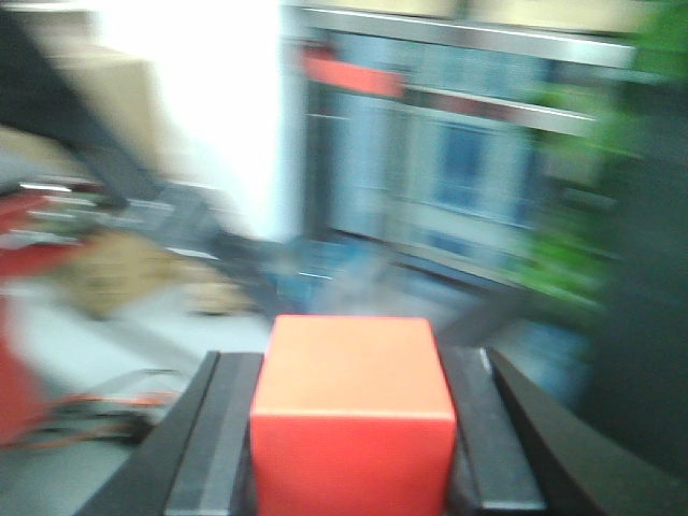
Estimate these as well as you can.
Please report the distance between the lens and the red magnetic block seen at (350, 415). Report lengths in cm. ~8.2 centimetres
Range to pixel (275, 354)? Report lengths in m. ~0.098 metres
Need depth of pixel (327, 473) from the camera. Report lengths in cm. ~8.5 centimetres
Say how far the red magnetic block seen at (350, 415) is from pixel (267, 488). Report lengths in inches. ~0.8 inches
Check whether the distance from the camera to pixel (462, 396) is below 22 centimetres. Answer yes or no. yes
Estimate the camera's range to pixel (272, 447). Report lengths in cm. ~8.6 centimetres
